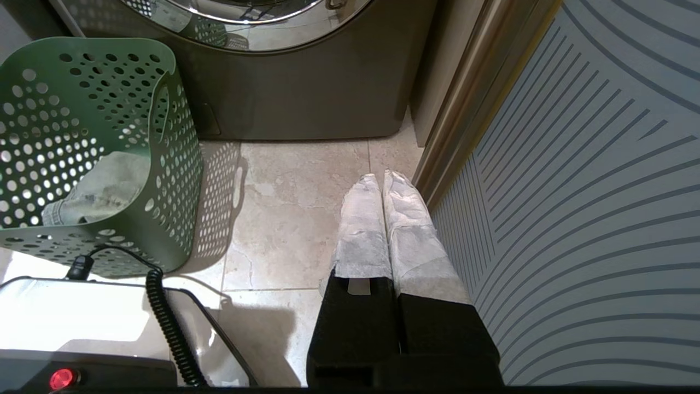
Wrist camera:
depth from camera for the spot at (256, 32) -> 61.4 centimetres
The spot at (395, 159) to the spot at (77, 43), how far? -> 69.5 centimetres
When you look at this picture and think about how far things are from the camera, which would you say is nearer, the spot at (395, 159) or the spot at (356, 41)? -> The spot at (356, 41)
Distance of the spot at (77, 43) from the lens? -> 62.7 centimetres
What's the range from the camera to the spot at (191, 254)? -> 75.5 centimetres
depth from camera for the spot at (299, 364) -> 66.5 centimetres
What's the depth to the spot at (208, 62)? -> 67.8 centimetres
